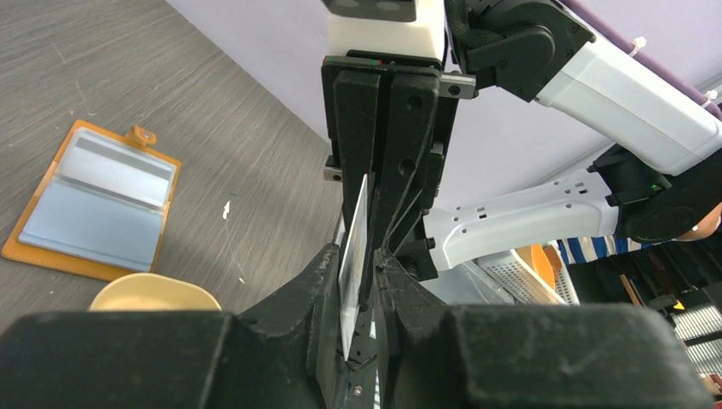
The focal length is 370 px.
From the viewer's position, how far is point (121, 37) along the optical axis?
1.516ft

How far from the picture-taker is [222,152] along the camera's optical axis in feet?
1.583

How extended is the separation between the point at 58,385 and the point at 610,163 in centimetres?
44.9

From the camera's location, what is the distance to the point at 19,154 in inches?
12.28

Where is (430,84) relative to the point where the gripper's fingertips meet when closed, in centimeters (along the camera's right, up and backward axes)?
(3.5, 7.4, -2.1)

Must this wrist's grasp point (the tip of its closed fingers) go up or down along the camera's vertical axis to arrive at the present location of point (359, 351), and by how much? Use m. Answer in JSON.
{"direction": "down", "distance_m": 0.161}

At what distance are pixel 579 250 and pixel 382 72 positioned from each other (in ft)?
5.074

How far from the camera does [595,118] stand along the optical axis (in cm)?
28.8

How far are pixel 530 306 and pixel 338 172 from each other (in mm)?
223

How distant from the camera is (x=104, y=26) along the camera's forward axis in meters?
0.450

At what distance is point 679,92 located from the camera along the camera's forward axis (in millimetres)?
285

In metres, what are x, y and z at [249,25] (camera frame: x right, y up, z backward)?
(-0.181, 0.292, -0.591)

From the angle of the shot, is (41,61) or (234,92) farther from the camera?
(234,92)

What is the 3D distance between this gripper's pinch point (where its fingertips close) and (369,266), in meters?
0.060

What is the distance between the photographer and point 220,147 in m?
0.486

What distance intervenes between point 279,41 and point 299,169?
0.711ft

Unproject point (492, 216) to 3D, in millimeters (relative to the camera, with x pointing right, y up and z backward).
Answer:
(145, -11, -405)

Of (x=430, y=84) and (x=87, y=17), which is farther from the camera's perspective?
(x=87, y=17)

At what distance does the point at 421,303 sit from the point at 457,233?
0.339 meters

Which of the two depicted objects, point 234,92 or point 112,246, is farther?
point 234,92

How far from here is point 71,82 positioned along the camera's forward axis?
0.381 m

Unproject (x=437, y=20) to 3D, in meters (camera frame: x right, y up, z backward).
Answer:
(0.035, 0.086, -0.169)

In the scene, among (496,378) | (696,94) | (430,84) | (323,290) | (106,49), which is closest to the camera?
(496,378)

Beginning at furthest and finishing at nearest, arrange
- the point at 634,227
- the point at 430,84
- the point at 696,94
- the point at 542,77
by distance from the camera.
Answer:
1. the point at 634,227
2. the point at 696,94
3. the point at 542,77
4. the point at 430,84

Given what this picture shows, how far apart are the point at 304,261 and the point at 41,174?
0.928 ft

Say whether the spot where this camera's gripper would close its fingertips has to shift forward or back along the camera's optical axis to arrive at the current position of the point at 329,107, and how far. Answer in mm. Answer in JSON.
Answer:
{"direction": "forward", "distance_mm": 49}

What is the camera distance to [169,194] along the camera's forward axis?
1.272 ft
